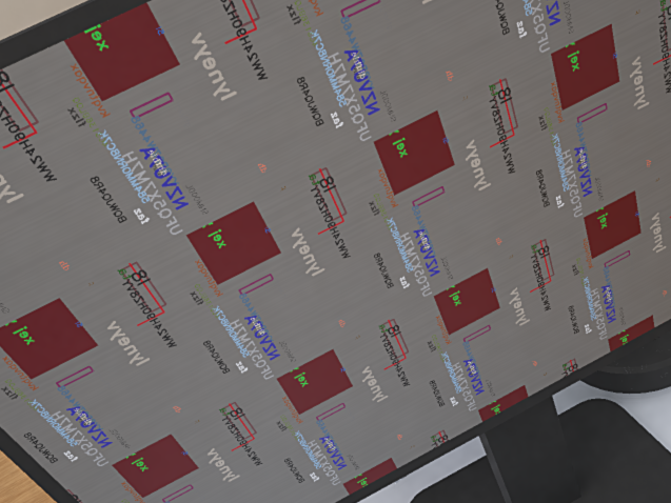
- Guess how far pixel <439, 378> is from the lens.
- Roughly 35.5 cm from the viewpoint.
- Guess how far pixel <299, 348> is from the lens.
- Roughly 31.8 cm from the viewpoint.
- Guess how far pixel <53, 402> is from the lens.
- Roughly 29.3 cm from the viewpoint.
- Guess how far pixel <66, 236> is from the lens.
- Roughly 26.0 cm from the viewpoint.
